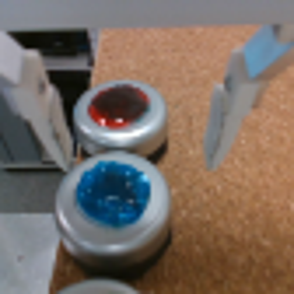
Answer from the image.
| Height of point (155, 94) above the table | 4 cm |
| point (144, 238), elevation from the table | 3 cm |
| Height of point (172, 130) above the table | 0 cm |
